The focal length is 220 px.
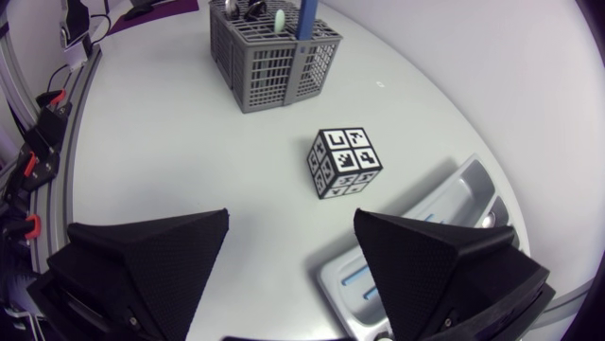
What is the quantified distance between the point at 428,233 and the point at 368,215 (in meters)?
0.039

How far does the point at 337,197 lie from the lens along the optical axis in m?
0.261

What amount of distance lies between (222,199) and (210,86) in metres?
0.206

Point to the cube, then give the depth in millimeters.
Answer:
(344, 163), 216 millimeters

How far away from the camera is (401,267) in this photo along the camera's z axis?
6.1 cm

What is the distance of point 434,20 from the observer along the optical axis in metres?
0.448

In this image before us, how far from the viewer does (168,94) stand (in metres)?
0.308

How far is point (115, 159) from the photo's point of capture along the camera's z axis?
225mm

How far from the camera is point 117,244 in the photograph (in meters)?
0.036

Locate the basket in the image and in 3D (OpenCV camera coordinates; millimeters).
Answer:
(274, 47), at (-22, -131, 228)

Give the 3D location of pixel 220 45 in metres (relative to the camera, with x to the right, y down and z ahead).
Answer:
(-0.124, -0.193, 0.314)

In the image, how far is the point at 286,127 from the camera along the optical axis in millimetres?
310

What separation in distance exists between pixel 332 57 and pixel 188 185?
0.874 ft

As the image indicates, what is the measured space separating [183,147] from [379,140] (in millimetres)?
296

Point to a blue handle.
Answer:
[307,17]

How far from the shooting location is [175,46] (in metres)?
0.397

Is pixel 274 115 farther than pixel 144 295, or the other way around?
pixel 274 115

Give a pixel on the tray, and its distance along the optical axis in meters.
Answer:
[444, 205], 0.283 meters

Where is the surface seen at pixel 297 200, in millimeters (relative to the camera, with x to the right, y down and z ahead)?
(4, 48, 249)

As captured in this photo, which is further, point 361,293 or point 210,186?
point 210,186

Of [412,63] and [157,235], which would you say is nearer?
[157,235]
